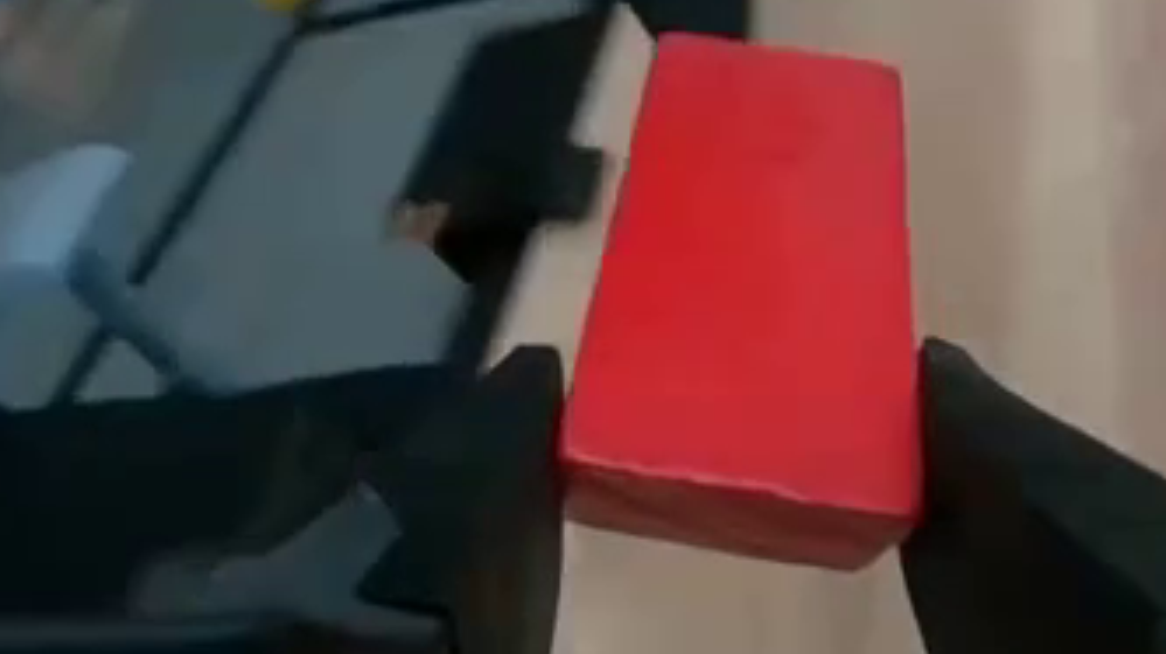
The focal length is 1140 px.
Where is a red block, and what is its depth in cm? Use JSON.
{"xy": [744, 400], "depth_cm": 9.5}
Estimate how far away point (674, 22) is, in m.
0.14
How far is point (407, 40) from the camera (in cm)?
223.9
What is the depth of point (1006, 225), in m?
0.26
